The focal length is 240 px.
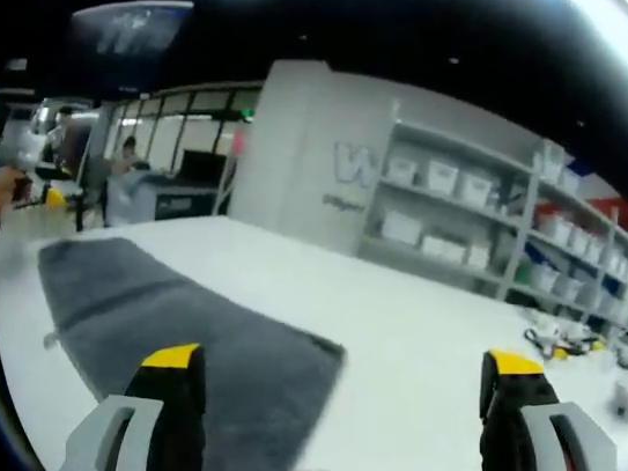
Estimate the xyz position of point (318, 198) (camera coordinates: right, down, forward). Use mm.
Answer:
(52, -432, 2856)

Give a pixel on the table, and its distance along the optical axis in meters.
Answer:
(414, 335), 0.501 meters

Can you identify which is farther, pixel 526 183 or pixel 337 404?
pixel 526 183

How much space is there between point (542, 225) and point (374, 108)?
2.400 metres

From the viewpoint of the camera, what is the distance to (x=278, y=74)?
104.50 inches

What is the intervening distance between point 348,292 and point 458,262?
1.964m

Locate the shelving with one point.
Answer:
(484, 219)

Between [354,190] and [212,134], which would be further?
[212,134]

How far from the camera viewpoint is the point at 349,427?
0.231 metres

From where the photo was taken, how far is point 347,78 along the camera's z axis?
103.04 inches

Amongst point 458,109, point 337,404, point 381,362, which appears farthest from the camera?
point 458,109

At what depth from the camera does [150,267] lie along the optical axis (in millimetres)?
490

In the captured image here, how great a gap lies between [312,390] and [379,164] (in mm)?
2003

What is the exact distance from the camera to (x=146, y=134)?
4.271 m

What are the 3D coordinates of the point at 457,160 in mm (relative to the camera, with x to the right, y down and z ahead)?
(1587, -863, 2329)

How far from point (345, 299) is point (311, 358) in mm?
296

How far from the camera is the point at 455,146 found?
195.2cm

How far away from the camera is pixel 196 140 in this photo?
3908mm

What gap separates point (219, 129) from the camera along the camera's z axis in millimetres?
3754
